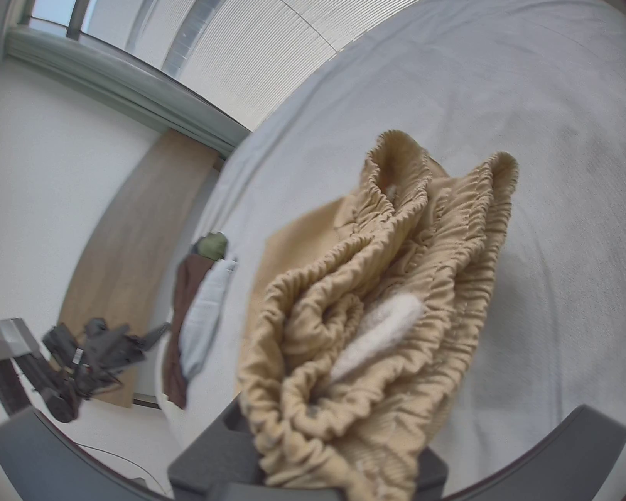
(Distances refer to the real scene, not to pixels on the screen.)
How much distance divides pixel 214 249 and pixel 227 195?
0.346 meters

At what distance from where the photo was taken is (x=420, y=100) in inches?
7.85

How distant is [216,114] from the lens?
0.972 m

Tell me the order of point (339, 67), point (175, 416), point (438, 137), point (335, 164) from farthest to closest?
point (339, 67), point (175, 416), point (335, 164), point (438, 137)

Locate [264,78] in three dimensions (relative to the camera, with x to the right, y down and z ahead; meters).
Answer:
(-0.262, -0.952, 0.881)

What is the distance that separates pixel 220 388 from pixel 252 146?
2.954 feet

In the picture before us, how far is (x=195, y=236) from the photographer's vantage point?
2.883 feet

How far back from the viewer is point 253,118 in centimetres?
109.0

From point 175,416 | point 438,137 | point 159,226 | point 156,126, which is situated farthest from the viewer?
point 156,126

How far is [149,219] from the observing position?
80.8 cm

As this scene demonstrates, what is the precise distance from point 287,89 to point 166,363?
134.0 cm

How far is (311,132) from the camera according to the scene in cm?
39.4

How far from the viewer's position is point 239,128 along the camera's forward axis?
1.080m

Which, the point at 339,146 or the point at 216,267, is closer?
the point at 339,146

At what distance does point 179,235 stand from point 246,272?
0.791 metres

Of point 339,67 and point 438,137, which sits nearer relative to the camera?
point 438,137

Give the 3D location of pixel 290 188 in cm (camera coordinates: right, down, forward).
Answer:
(-4.1, -11.2, 35.4)

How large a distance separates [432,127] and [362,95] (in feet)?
0.679

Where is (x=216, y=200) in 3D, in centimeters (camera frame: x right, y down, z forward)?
(-46.5, -24.4, 89.0)

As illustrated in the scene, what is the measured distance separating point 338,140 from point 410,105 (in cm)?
12.4

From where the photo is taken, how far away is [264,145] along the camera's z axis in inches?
25.88

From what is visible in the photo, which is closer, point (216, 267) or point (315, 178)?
point (315, 178)

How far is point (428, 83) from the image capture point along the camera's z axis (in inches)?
7.86
